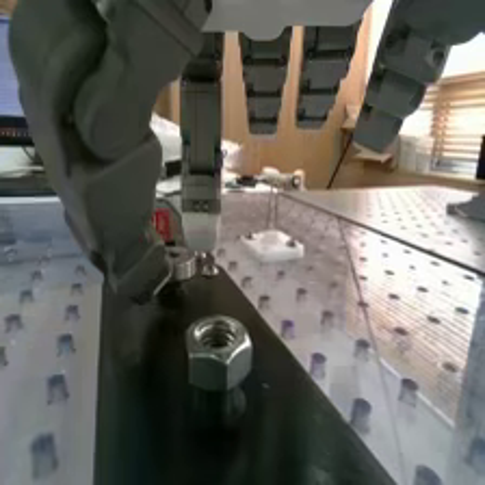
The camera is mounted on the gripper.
| the nut located at (230, 358) grasp width | 1.8 cm |
| camera range to the nut located at (230, 358) | 8.0 cm |
